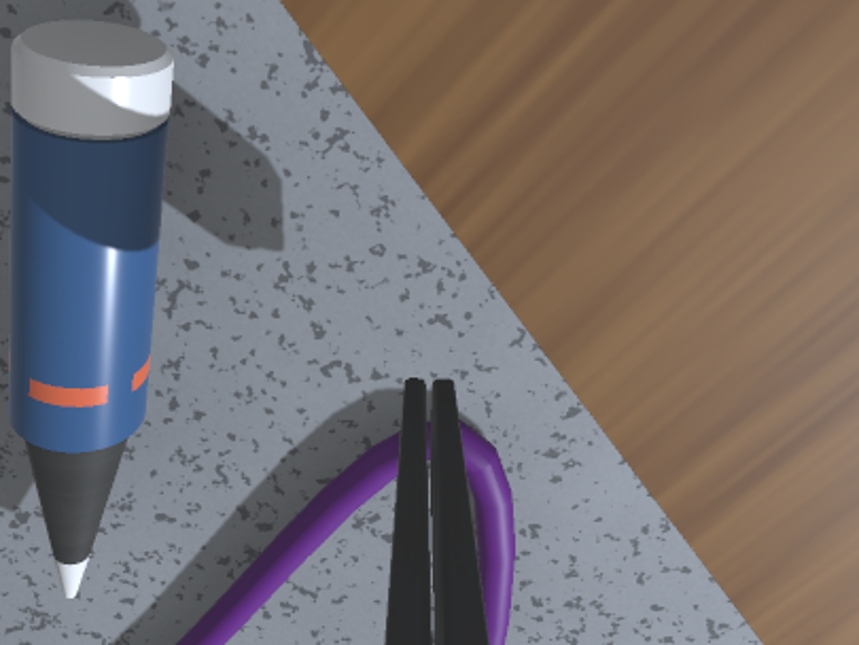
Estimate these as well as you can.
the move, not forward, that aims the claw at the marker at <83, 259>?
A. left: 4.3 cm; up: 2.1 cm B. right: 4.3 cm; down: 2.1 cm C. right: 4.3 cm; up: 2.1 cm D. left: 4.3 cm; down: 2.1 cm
A
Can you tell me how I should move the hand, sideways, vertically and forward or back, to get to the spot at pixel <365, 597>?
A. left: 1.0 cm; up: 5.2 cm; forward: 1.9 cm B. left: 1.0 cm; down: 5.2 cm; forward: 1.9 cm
B
